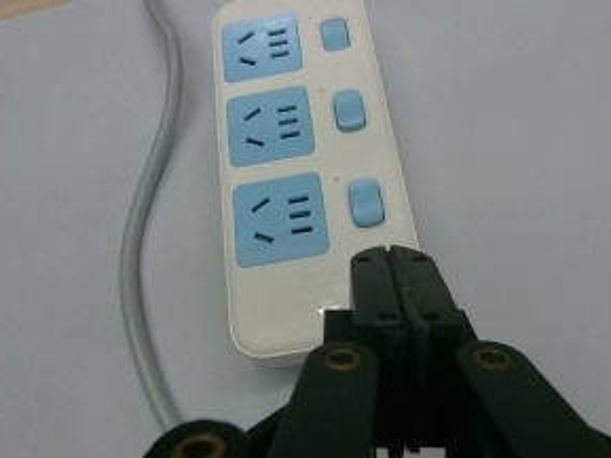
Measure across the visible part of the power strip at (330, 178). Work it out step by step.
True size ≈ 6.9 cm
Edges: (223, 185), (400, 174)
Size in the image = √((400 − 223)² + (185 − 174)²) = 177 px
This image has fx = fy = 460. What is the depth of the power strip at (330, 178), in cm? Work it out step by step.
Depth = focal length × true size / size in the image = 460 × 6.9 / 177 = 17.9 cm
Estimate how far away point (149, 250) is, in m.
0.204
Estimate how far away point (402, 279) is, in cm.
10.0
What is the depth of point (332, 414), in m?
0.060
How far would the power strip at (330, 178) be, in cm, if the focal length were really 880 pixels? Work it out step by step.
Depth = focal length × true size / size in the image = 880 × 6.9 / 177 = 34.3 cm
